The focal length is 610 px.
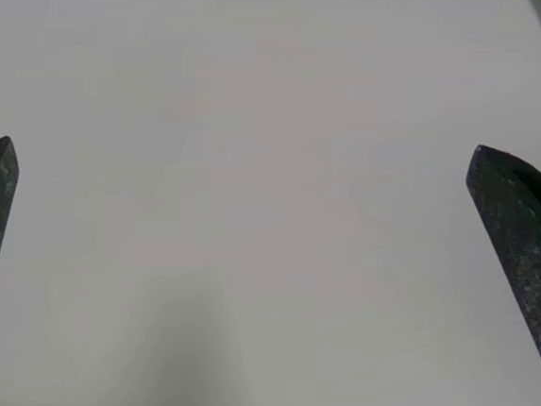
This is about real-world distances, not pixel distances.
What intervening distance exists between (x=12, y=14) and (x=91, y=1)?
4.6cm

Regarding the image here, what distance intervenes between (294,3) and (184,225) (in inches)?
6.54

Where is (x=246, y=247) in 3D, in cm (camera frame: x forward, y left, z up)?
(25.5, 1.1, -1.8)

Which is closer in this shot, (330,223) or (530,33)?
(330,223)

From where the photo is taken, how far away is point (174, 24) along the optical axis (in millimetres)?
337

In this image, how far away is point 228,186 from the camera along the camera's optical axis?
27.3 cm

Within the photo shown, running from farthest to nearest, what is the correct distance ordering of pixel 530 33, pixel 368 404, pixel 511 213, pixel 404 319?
pixel 530 33, pixel 404 319, pixel 368 404, pixel 511 213

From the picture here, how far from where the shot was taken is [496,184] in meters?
0.119

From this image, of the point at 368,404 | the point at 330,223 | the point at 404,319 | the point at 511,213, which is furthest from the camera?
the point at 330,223

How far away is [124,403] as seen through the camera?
0.698 ft

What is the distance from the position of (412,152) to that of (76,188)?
15.6 centimetres

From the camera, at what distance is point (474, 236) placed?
269mm

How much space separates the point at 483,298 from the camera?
252 mm

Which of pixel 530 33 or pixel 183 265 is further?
pixel 530 33

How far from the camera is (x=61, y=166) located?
271mm

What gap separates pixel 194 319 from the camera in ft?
0.767

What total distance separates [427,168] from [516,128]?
55 mm

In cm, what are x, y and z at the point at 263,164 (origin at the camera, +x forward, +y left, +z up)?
(28.2, 0.4, 1.8)

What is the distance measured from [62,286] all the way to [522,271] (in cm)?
17.9

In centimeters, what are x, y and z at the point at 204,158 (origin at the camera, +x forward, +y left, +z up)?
(28.1, 3.1, 2.1)

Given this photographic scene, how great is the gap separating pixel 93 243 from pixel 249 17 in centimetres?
16.8

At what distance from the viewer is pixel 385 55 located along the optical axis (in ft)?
1.097

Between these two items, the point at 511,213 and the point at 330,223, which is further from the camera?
the point at 330,223
